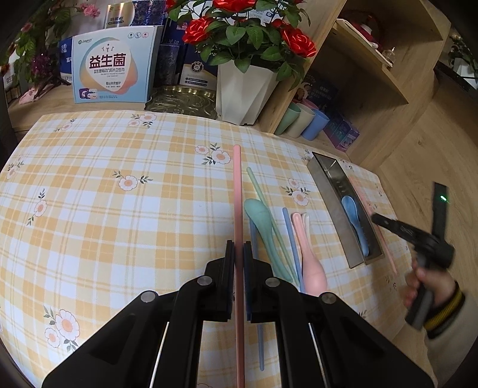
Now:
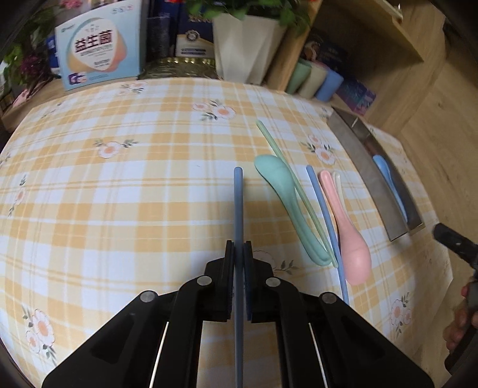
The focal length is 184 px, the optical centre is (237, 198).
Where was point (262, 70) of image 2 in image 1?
[256, 112]
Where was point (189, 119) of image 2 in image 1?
[193, 162]
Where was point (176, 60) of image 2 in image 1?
[180, 90]
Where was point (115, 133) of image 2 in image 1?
[132, 167]
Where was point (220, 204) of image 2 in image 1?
[216, 237]
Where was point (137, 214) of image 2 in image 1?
[156, 241]
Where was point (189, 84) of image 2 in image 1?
[192, 123]
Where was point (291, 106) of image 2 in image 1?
[277, 150]
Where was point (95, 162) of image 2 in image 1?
[116, 192]
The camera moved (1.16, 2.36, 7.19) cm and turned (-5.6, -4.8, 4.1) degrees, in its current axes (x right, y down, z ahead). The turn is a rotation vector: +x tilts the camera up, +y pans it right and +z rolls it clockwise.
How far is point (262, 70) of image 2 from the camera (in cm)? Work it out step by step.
In image 1: (256, 112)
Lens distortion: too large to triangulate
Depth ≈ 35.6 cm
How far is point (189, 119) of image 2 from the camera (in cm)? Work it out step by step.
In image 1: (193, 162)
Lens distortion: too large to triangulate
Depth ≈ 23.8 cm
